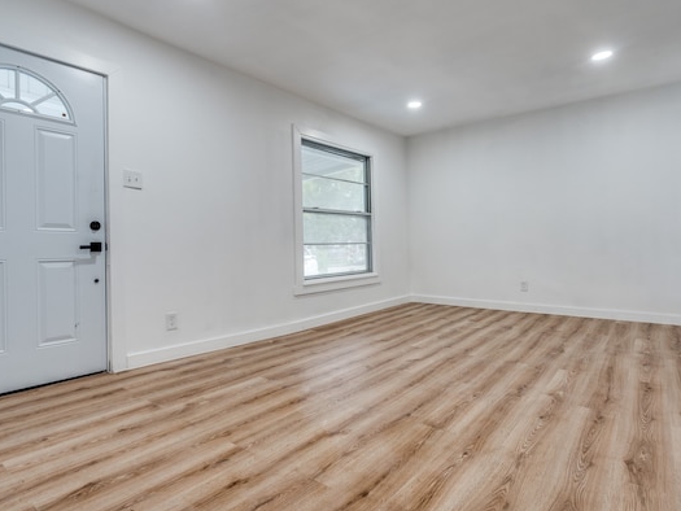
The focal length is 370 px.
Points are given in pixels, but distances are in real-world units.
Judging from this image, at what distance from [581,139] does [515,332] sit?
2.47 meters

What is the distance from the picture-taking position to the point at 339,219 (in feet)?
15.4

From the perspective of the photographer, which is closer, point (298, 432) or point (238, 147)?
point (298, 432)

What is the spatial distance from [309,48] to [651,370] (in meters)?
3.51

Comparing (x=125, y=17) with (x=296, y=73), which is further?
(x=296, y=73)

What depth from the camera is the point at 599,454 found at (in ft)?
4.89

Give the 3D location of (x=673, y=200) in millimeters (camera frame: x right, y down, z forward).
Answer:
(3474, -576, 3667)

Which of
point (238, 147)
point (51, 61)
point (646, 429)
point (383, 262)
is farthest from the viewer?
point (383, 262)

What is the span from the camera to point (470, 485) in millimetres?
1337

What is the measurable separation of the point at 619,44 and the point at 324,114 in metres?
2.87

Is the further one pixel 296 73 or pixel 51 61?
pixel 296 73

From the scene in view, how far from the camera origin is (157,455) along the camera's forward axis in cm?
163

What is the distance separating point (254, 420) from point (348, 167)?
3612 mm

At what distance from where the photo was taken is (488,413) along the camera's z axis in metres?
1.90

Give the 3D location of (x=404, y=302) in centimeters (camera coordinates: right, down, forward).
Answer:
(97, 71, 554)

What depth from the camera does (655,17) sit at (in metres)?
2.55

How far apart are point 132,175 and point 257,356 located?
5.44 feet

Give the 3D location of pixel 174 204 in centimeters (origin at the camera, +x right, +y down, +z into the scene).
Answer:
(-131, -41, 301)

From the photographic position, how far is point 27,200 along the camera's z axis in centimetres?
240

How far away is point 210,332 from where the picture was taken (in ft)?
10.6

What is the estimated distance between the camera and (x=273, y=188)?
12.3 feet

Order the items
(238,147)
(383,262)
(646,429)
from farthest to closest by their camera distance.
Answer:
1. (383,262)
2. (238,147)
3. (646,429)

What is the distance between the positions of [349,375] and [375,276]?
261 cm
